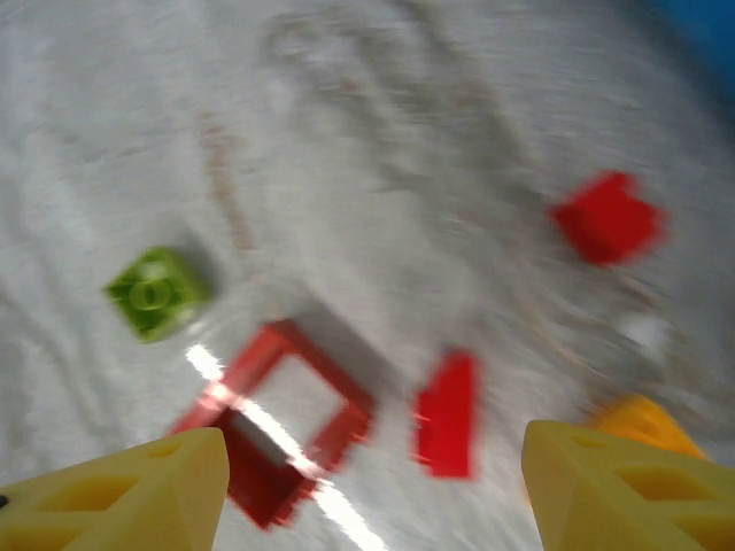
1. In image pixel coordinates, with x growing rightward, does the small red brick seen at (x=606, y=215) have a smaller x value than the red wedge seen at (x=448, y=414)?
no
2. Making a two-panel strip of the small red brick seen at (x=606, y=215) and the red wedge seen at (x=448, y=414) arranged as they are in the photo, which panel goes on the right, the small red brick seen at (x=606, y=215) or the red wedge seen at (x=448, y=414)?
the small red brick
